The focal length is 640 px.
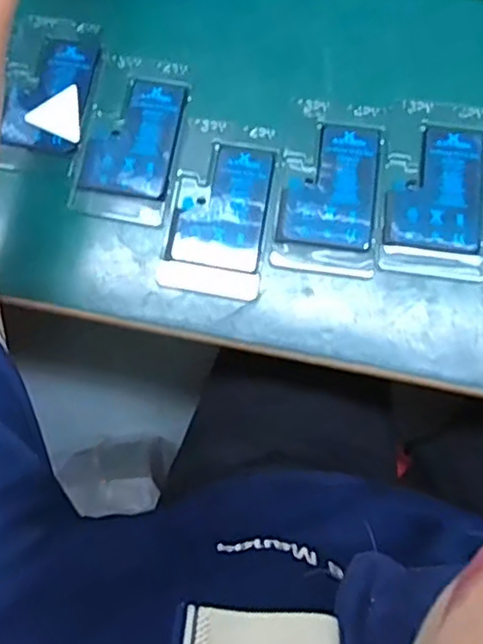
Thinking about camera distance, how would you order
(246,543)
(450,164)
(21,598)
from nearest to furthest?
(21,598) → (246,543) → (450,164)

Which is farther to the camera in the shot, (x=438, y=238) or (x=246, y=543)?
(x=438, y=238)

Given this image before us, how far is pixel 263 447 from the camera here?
591 mm

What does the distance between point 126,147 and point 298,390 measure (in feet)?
0.932

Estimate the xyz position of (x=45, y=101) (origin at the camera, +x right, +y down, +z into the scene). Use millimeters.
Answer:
(-150, -168, 461)

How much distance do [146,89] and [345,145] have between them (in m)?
0.156

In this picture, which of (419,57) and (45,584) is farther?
(419,57)

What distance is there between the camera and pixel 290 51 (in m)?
0.461

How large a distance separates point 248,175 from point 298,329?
11.5 centimetres

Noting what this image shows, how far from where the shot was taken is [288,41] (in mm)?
463

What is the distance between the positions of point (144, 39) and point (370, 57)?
0.574ft

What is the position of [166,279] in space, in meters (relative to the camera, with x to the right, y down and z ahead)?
(-0.054, -0.032, 0.459)

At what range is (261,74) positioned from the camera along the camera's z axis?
45.9cm

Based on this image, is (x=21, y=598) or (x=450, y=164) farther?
(x=450, y=164)

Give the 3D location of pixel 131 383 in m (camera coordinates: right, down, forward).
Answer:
(-0.185, 0.098, 1.108)

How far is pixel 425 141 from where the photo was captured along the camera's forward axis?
17.88 inches

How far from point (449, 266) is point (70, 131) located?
0.965 feet

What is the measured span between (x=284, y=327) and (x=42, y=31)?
0.296 metres

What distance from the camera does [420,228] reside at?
45.5cm

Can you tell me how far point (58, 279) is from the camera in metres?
0.467

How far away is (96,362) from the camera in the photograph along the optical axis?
1.082 metres

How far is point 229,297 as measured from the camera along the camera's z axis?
45.5 centimetres

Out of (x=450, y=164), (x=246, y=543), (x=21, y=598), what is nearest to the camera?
(x=21, y=598)
